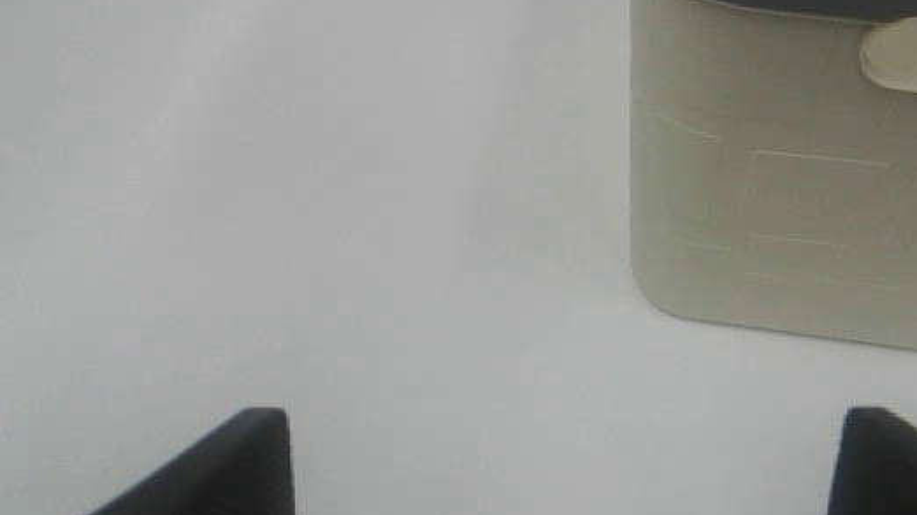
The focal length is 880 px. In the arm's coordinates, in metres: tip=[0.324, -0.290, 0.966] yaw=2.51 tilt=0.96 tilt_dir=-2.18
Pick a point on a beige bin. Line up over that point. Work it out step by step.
Beige bin: at (880, 44)
Where the gripper would land: below the picture
Offset right in the picture ≈ 0.101 m
Offset up in the picture ≈ 0.165 m
Picture right, in the arm's axes = (cos(yaw), sin(yaw)) = (cos(2.51), sin(2.51)) = (-0.807, 0.590)
Picture up, in the arm's axes = (-sin(yaw), cos(yaw)) = (-0.590, -0.807)
Move = offset right * picture right + offset up * picture up = 0.101 * (-0.807, 0.590) + 0.165 * (-0.590, -0.807) = (-0.179, -0.074) m
New position = tip + move = (0.324, -0.290) + (-0.179, -0.074) = (0.145, -0.364) m
Distance to move = sqrt((-0.179)^2 + (-0.074)^2) = 0.194 m
Lined up to begin with (within 0.02 m)? 0.194 >= 0.02, so no
